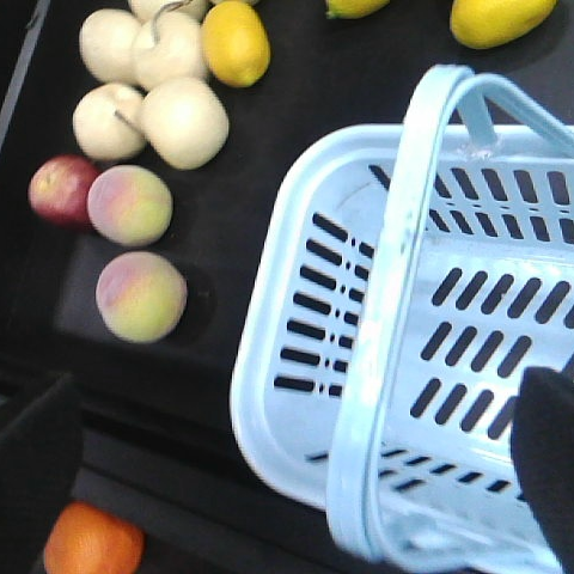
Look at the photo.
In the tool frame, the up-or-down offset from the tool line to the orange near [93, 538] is 11.6 inches down.
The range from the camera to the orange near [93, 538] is 18.1 inches.
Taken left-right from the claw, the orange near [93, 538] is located 6.1 inches to the left.
